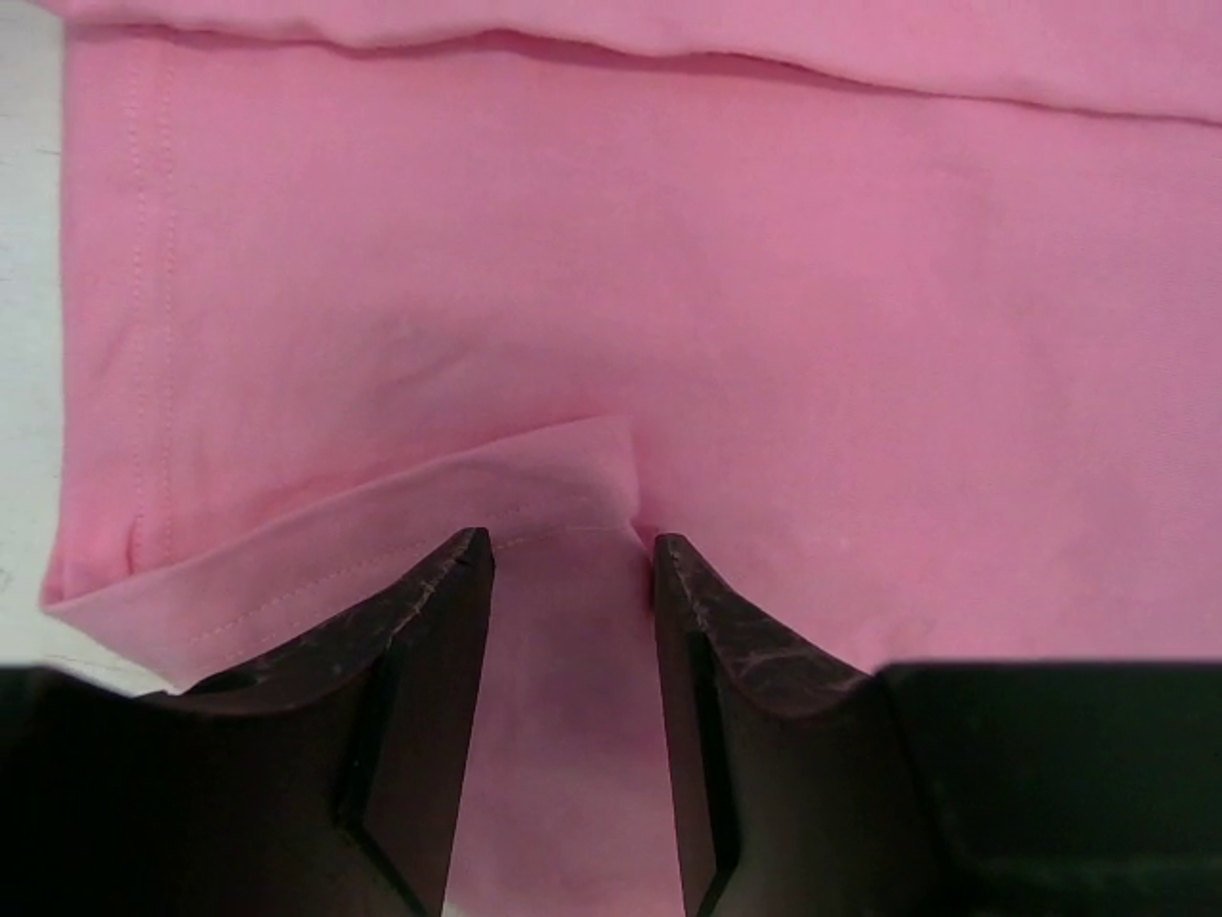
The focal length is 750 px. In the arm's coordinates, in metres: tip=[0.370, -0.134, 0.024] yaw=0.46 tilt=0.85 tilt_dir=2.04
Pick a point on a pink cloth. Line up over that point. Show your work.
Pink cloth: at (569, 297)
Spot straight below the gripper: (571, 545)
Gap right in the image ≈ -0.001 m
Gap up in the image ≈ 0.052 m
Image right, in the arm's axes = (cos(yaw), sin(yaw)) = (cos(0.46), sin(0.46)) = (0.896, 0.444)
Image up, in the arm's axes = (-sin(yaw), cos(yaw)) = (-0.444, 0.896)
Move = gap right × image right + gap up × image up = -0.001 × (0.896, 0.444) + 0.052 × (-0.444, 0.896) = (-0.024, 0.046) m
Target = tip + move = (0.370, -0.134) + (-0.024, 0.046) = (0.346, -0.088) m
Length of the move = √((-0.024)² + 0.046²) = 0.052 m
Already lined up (within 0.02 m)? 0.052 ≥ 0.02, so no
